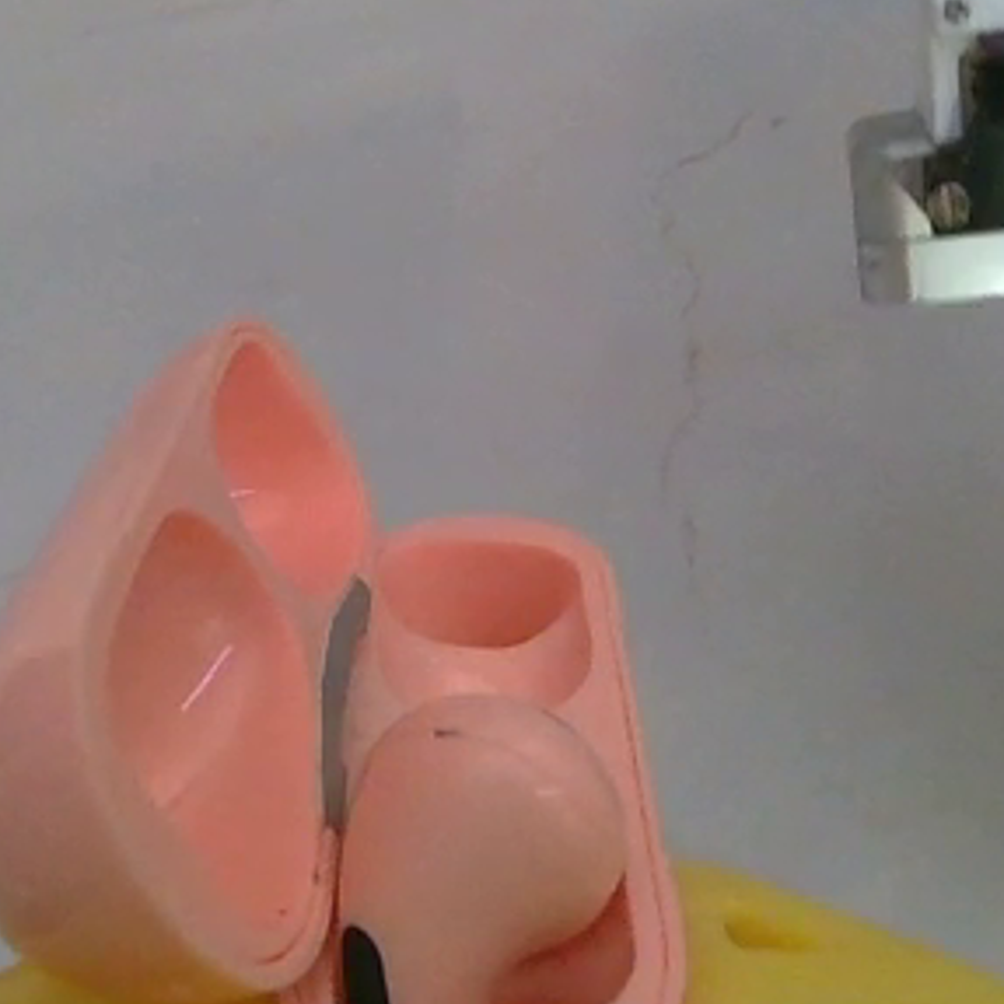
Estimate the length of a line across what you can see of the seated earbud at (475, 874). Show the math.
Physical size ≈ 1.4 cm
Edge pixels: (341, 874), (620, 874)
Apparent size = 620 - 341 = 279 px
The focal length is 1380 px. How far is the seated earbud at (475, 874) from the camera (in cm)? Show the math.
Depth = focal length * physical size / apparent size = 1380 * 1.4 / 279 = 6.9 cm
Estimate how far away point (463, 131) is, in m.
0.439
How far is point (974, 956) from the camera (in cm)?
24.0
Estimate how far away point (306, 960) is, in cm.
6.7
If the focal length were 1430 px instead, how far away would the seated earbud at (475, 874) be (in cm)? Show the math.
Depth = focal length * physical size / apparent size = 1430 * 1.4 / 279 = 7.2 cm
